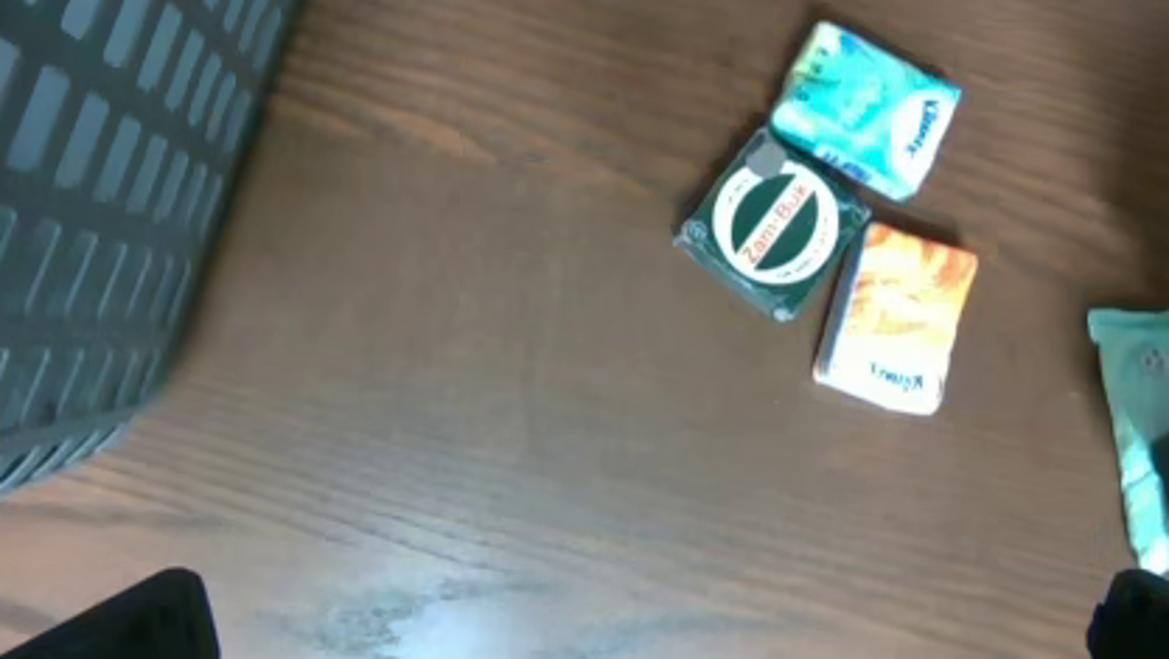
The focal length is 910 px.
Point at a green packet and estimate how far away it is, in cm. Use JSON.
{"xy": [772, 228], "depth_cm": 40.0}
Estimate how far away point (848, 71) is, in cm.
40.3
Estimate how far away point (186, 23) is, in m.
0.29
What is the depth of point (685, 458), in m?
0.42
